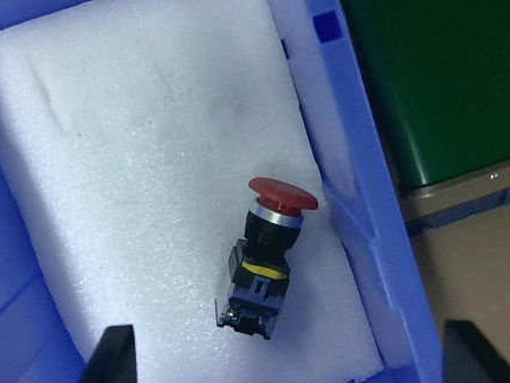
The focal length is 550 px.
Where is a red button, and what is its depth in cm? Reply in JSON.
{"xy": [283, 198], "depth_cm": 28.1}
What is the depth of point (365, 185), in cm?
20.6
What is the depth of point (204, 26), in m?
0.31
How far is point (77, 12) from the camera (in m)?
0.31
